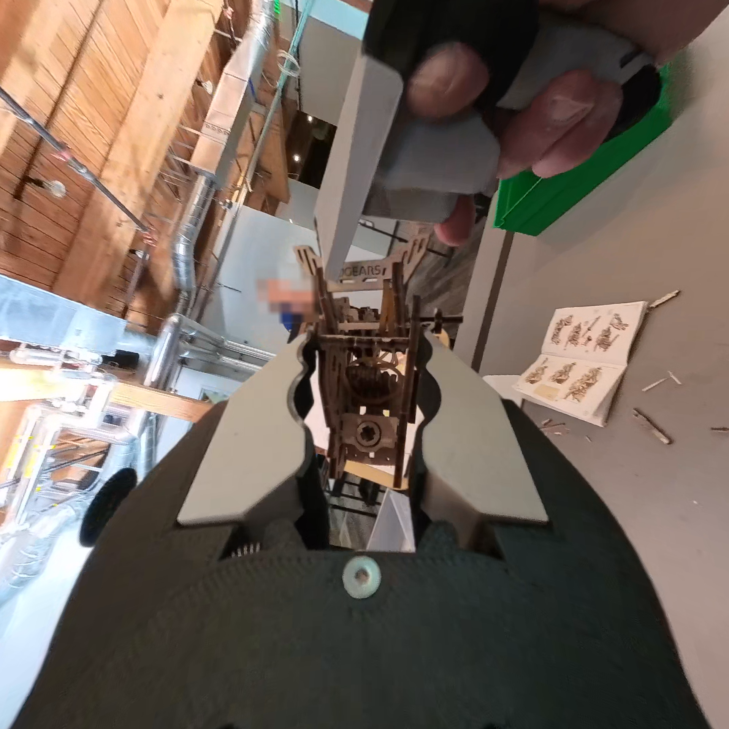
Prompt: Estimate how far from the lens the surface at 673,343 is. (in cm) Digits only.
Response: 36.3

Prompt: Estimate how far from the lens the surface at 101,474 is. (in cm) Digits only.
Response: 315.5

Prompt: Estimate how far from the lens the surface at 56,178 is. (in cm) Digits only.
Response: 246.6

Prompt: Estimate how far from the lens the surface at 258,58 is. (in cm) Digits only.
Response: 342.5

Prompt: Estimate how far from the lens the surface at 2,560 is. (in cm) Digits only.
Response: 232.2

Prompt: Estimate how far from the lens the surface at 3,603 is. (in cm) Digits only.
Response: 232.4

